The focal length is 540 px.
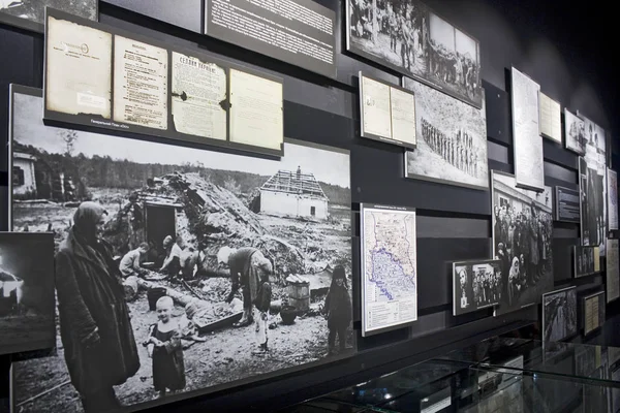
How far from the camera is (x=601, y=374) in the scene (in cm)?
204

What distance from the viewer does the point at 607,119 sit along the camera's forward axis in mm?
6129

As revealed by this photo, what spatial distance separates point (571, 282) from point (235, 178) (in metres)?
4.12

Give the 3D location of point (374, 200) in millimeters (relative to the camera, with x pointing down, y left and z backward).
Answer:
(-26, -291, -2408)

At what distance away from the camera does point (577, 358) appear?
2326 mm

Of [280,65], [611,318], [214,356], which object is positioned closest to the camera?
[214,356]

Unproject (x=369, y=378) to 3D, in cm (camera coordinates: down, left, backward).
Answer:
(75, -26, -235)

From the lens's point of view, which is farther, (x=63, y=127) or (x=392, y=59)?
(x=392, y=59)

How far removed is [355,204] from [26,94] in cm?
137

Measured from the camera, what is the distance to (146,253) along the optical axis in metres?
1.50

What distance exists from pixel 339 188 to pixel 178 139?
78 cm

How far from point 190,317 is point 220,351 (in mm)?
166

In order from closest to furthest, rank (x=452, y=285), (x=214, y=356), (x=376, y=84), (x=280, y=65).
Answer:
(x=214, y=356), (x=280, y=65), (x=376, y=84), (x=452, y=285)

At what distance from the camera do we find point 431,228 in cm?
285

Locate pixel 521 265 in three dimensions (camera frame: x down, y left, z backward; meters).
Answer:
(0.42, -1.48, -3.76)

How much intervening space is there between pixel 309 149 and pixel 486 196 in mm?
1777

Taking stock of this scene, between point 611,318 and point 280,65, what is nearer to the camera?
point 280,65

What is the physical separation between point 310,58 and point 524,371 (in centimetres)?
152

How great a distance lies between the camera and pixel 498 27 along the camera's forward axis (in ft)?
12.3

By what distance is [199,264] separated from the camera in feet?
5.38

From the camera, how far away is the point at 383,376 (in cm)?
212

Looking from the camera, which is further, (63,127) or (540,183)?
(540,183)

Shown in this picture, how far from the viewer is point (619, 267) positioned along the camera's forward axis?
6.17 m
